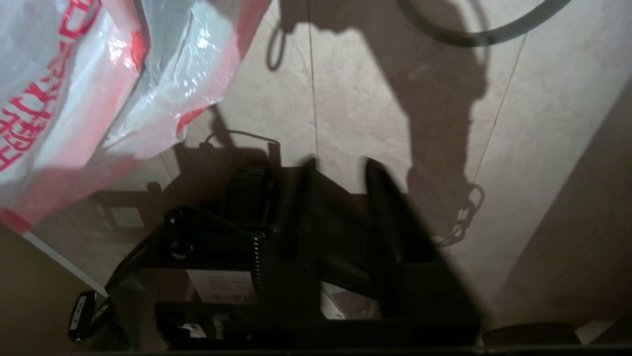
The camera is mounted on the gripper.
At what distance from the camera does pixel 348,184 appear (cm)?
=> 64cm, roughly.
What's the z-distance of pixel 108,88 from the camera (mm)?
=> Somewhere near 210mm.
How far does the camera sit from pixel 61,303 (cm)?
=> Depth: 88cm.
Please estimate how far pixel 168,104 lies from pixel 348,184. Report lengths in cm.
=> 46cm or so.
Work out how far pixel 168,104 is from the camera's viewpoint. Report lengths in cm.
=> Its depth is about 23cm.
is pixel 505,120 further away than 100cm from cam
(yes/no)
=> no
